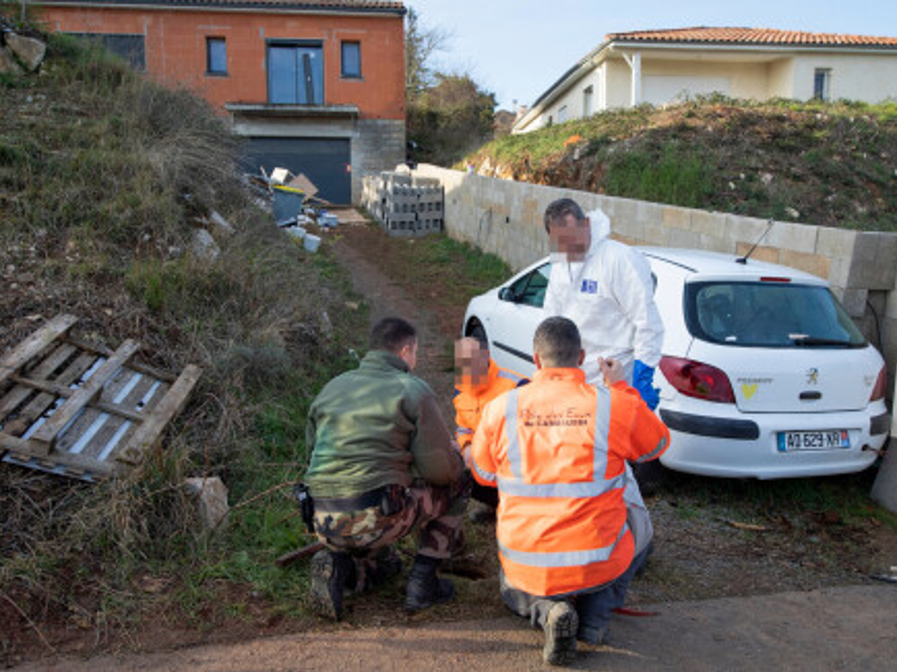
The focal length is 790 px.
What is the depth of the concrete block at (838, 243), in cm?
576.2
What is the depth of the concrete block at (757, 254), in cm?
652.0
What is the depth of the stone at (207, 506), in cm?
403.1
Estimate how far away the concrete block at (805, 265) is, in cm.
605.1
